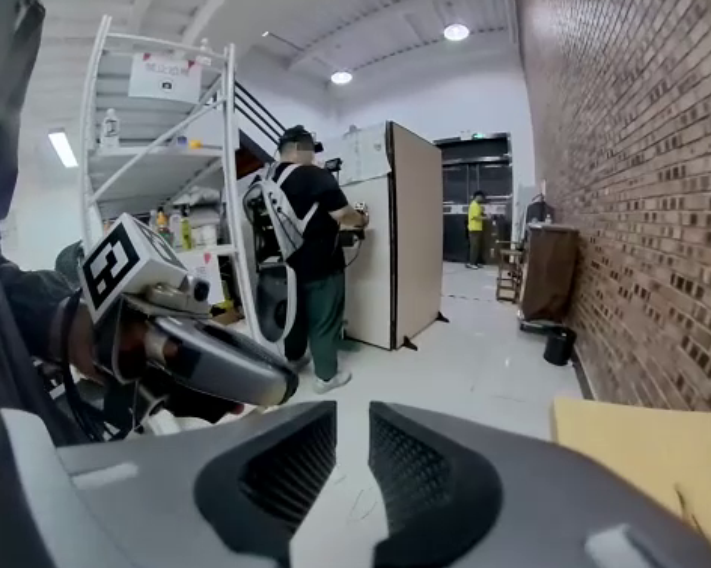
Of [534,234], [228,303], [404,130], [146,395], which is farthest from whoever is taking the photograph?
[534,234]

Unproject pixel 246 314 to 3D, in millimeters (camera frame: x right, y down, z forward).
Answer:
(-506, 137, 989)

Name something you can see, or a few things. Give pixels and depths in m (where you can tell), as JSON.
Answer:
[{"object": "table", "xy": [675, 475]}, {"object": "person", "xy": [308, 250], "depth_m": 1.191}, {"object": "cabinet", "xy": [398, 228], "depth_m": 1.605}]

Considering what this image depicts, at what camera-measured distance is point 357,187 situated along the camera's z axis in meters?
1.652

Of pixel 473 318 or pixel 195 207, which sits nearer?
pixel 473 318

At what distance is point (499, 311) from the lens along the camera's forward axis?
2526 mm

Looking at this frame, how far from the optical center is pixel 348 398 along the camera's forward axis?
4.424ft

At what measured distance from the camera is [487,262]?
4777 millimetres

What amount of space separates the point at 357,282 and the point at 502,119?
5120mm

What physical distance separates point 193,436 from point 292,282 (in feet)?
3.636

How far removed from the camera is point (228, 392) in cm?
12.1

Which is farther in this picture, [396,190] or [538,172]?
[538,172]

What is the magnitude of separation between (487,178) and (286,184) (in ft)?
16.664

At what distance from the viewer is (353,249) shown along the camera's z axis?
1700mm

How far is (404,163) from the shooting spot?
1.563m

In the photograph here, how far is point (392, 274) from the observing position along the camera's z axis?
66.26 inches

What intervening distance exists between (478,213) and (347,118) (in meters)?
4.202

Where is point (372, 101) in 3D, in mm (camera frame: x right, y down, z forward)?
(463, -4678, 5008)
